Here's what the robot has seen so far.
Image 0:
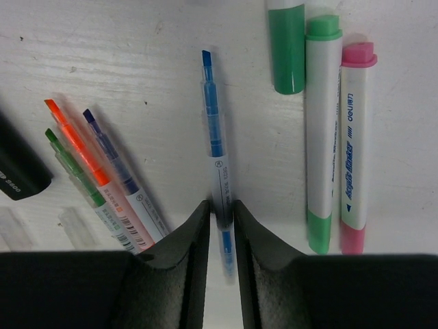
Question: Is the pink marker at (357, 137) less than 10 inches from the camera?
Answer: yes

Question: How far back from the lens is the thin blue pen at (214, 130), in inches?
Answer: 4.7 inches

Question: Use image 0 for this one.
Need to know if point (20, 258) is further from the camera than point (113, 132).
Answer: no

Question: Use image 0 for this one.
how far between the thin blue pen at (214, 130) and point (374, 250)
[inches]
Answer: 5.1 inches

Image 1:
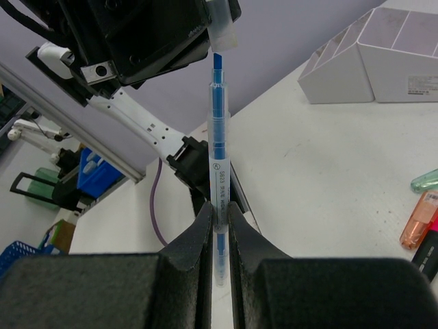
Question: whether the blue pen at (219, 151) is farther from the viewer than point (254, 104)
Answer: no

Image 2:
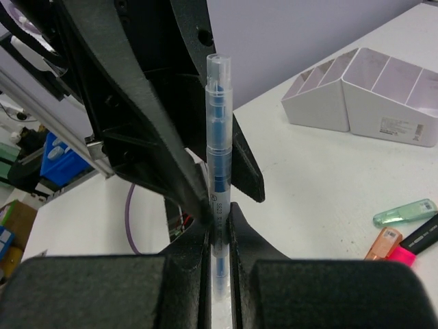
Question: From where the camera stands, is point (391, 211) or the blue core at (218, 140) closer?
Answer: the blue core at (218, 140)

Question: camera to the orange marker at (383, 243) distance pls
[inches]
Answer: 15.1 inches

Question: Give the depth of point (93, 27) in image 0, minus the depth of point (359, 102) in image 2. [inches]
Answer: -14.3 inches

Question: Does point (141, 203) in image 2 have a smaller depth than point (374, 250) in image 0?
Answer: no

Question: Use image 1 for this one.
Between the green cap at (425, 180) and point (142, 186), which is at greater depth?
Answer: point (142, 186)

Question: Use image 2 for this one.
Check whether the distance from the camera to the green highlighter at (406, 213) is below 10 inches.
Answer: no

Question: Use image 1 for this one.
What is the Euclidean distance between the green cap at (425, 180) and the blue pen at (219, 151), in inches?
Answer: 14.7 inches

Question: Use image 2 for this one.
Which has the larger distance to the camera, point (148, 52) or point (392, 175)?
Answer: point (392, 175)

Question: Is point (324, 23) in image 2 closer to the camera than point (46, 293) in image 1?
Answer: no

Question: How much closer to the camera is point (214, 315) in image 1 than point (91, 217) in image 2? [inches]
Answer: 12.3 inches

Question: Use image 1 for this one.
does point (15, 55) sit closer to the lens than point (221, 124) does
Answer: no

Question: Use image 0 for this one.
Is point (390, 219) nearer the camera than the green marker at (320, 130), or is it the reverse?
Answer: the green marker at (320, 130)

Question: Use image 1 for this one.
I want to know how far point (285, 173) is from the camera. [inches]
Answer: 21.1 inches

